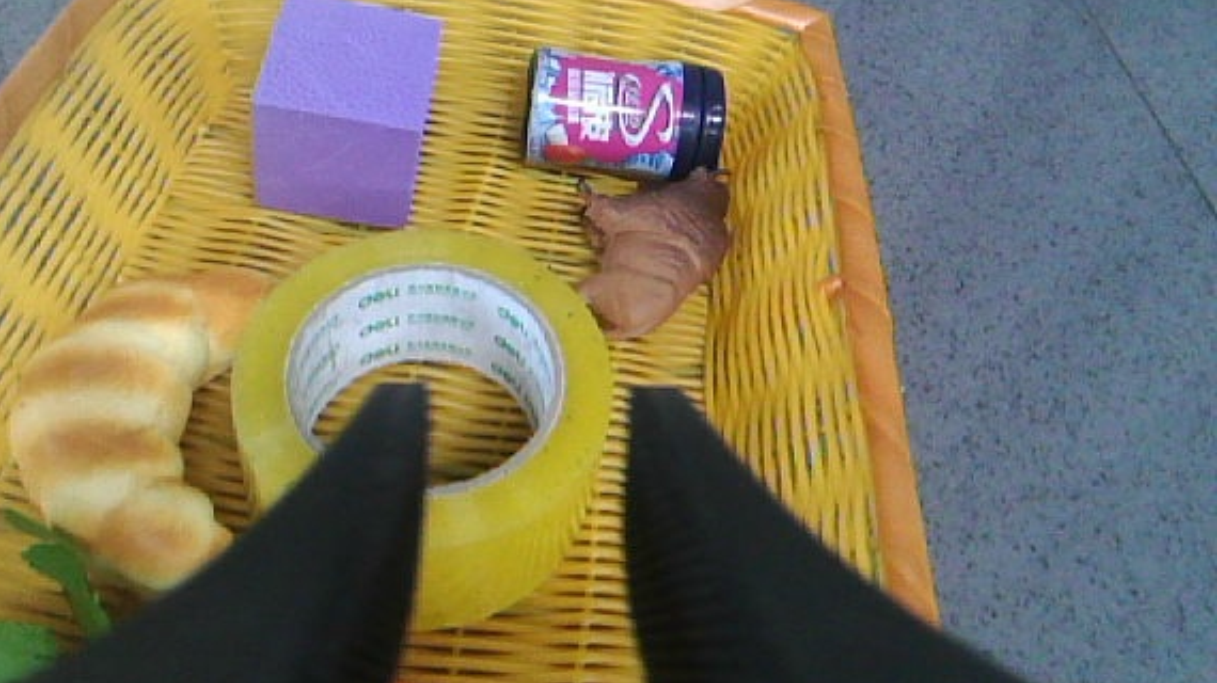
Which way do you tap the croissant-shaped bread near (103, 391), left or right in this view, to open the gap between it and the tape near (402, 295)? left
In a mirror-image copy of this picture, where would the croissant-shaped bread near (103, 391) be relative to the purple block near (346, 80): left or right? right
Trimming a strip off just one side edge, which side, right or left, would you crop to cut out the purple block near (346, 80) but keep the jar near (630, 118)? left
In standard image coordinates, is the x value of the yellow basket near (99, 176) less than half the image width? yes
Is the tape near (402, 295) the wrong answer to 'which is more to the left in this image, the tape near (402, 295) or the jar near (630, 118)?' no
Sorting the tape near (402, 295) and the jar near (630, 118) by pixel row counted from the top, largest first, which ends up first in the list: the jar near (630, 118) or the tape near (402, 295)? the tape
